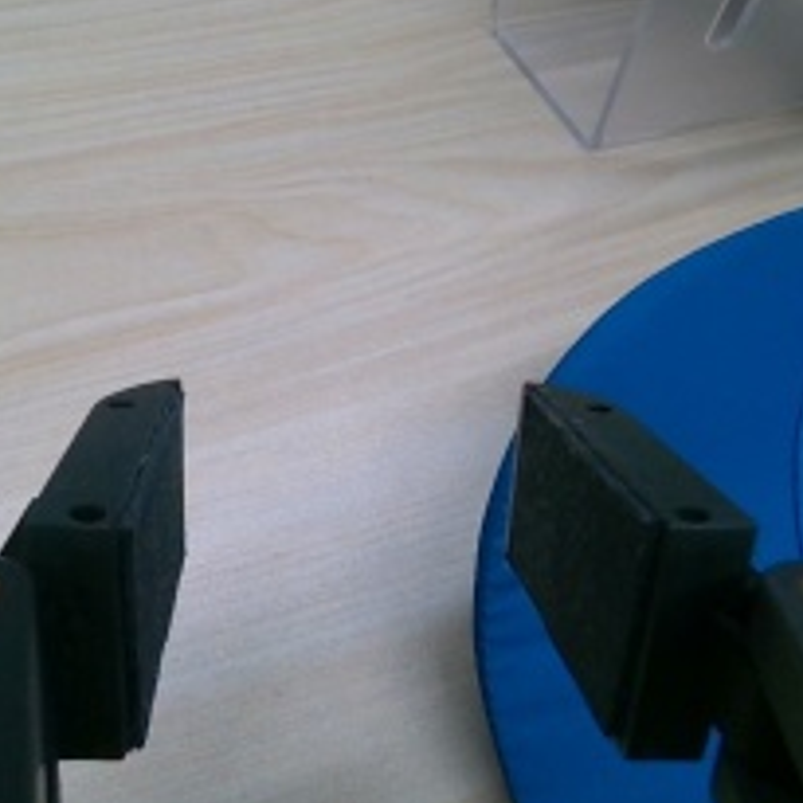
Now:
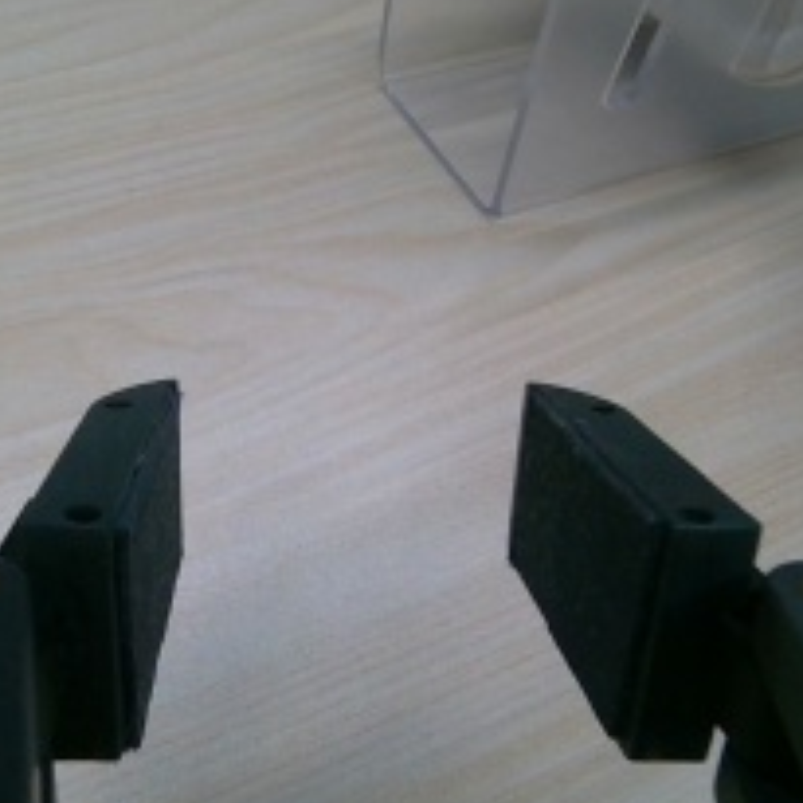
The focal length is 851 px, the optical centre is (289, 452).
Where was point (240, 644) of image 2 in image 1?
[355, 482]
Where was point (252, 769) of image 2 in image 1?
[364, 581]
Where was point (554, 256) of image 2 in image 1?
[649, 186]
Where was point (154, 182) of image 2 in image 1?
[282, 102]
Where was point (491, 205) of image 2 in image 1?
[591, 140]
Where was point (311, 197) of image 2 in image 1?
[425, 123]
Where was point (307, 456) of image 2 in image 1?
[417, 336]
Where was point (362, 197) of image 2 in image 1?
[471, 126]
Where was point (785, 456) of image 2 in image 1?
out of view
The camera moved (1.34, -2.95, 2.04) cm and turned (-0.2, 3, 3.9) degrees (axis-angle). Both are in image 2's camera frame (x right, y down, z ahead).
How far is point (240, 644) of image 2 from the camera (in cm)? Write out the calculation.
In image 1: (355, 482)
Lens distortion: small
Without the rotation = (355, 482) rotated by (0.2, -3, -3.9) degrees = (312, 476)
Shift in y = 476 - 644 = -168 px
Pixels from centre = 476 - 452 = 24 px
Depth = (focal length * move down - pixels from centre * move ahead) / shift = (851 * (-2.95) - 24 * 2.04) / (-168) = (-2510.45 - 48.96) / (-168) = -2559.41 / (-168) = 15.2 cm
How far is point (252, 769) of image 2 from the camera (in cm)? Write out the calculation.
In image 1: (364, 581)
Lens distortion: small
Without the rotation = (364, 581) rotated by (0.2, -3, -3.9) degrees = (328, 574)
Shift in y = 574 - 769 = -195 px
Pixels from centre = 574 - 452 = 122 px
Depth = (focal length * move down - pixels from centre * move ahead) / shift = (851 * (-2.95) - 122 * 2.04) / (-195) = (-2510.45 - 248.88) / (-195) = -2759.33 / (-195) = 14.2 cm
